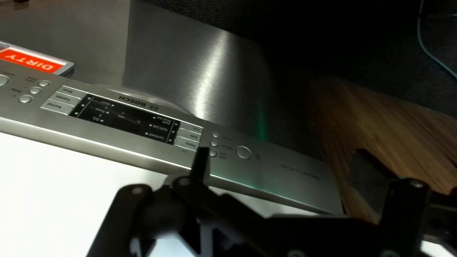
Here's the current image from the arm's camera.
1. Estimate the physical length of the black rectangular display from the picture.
11.9 cm.
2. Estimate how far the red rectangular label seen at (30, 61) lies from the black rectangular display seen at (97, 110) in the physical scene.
13.8 cm.
